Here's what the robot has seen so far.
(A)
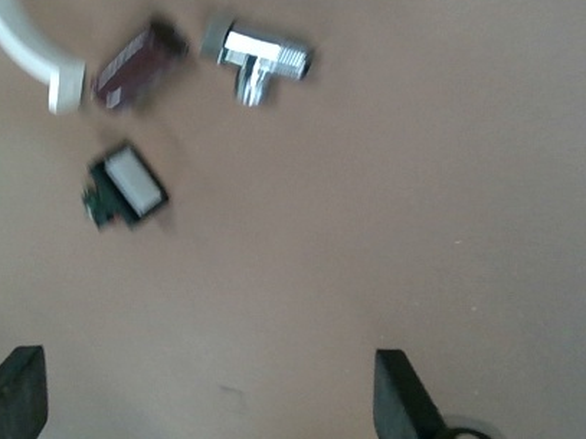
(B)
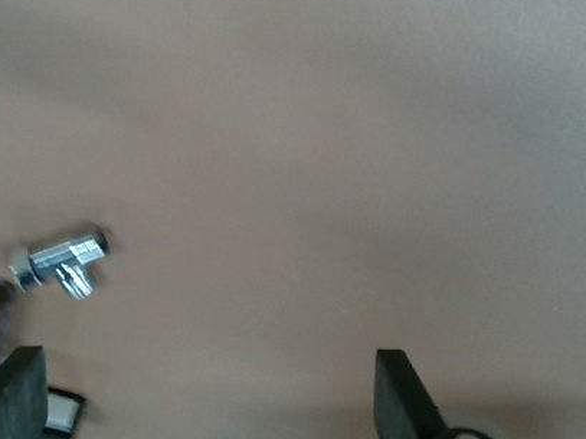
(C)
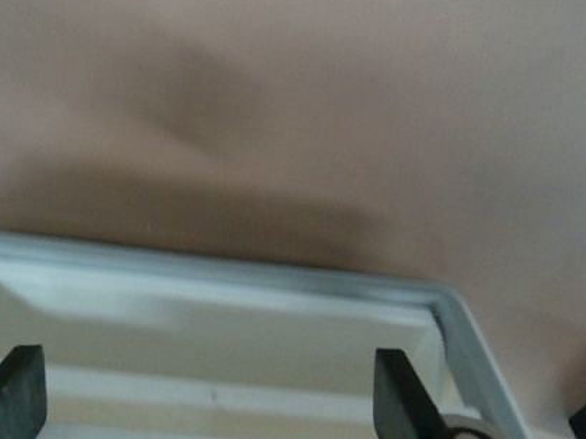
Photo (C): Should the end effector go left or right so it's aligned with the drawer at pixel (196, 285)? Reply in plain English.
To bring the tool in line with the drawer at pixel (196, 285), nudge it left.

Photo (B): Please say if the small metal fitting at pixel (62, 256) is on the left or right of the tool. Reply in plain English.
To grasp the small metal fitting at pixel (62, 256), the jaws have to slide left.

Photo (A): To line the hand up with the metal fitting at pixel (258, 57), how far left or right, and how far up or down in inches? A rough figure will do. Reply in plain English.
Pointing the fingers straight at the metal fitting at pixel (258, 57) calls for a shift of 1 inch to the right and 4 inches up.

